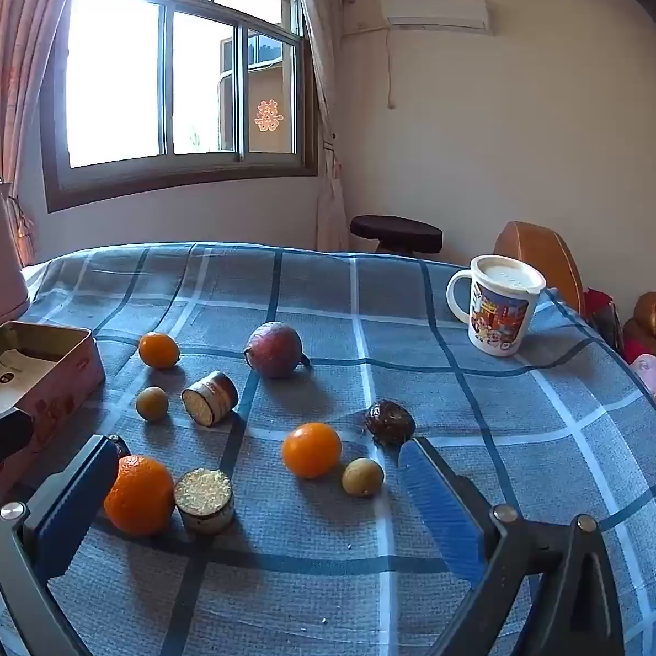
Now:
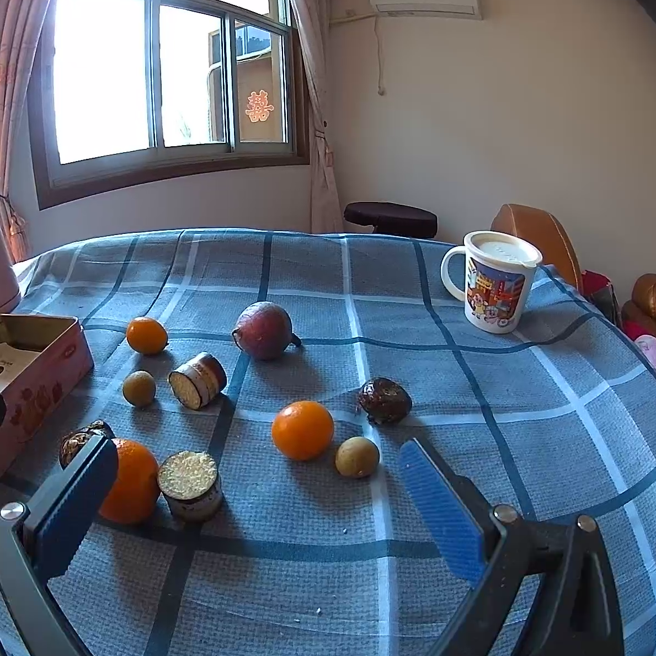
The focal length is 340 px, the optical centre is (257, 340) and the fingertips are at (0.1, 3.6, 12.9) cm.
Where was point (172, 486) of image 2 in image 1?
[188, 502]
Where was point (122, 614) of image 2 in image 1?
[136, 622]
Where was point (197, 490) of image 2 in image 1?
[212, 507]
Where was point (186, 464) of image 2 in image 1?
[201, 481]
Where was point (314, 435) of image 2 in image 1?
[322, 455]
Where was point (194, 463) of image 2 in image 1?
[209, 480]
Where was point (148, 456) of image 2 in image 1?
[164, 472]
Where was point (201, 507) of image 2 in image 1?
[214, 522]
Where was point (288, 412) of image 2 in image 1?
[299, 433]
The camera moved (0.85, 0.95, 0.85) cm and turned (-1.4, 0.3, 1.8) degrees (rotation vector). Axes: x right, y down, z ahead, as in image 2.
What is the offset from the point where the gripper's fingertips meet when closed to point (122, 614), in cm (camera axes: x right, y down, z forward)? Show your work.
Match in image 1: (136, 622)
Lens distortion: too large to triangulate
Depth by eye ~ 11.7 cm
Right of the camera ~ -6.8 cm
Down from the camera ~ 13.6 cm
From the fingertips = (right, down, depth) - fingertips = (-6.8, 13.6, 11.7) - (0.1, 3.6, 12.9) = (-6.9, 10.0, -1.2) cm
Would closing now pinch that exact spot? no
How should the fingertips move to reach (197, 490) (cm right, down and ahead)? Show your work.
Match in image 1: (212, 507)
Lens distortion: too large to triangulate
Depth by eye ~ 15.8 cm
Right of the camera ~ -3.1 cm
Down from the camera ~ 7.6 cm
From the fingertips = (right, down, depth) - fingertips = (-3.1, 7.6, 15.8) - (0.1, 3.6, 12.9) = (-3.2, 4.0, 2.9) cm
Would closing now pinch that exact spot? no
